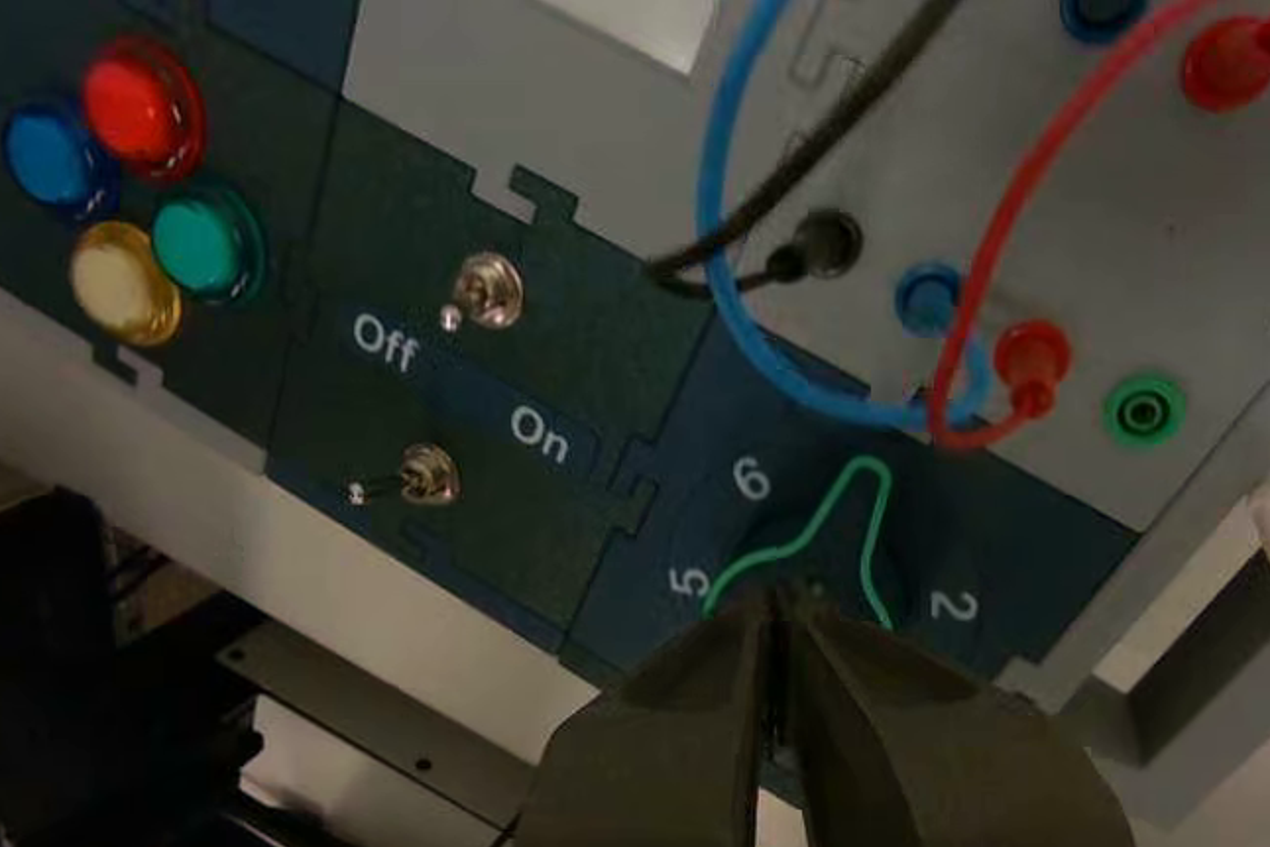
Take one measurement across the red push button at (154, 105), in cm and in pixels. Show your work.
Physical size ≈ 2.6 cm
Edge pixels: (105, 145), (190, 77)
Size in pixels = √((190 − 105)² + (145 − 77)²) = 109 px
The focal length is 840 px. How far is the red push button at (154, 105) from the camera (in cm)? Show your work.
Depth = focal length × physical size / size in pixels = 840 × 2.6 / 109 = 20.0 cm
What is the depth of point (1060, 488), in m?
0.166
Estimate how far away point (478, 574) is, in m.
0.221
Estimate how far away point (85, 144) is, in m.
0.205
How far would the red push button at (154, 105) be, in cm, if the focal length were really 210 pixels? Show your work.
Depth = focal length × physical size / size in pixels = 210 × 2.6 / 109 = 5.0 cm
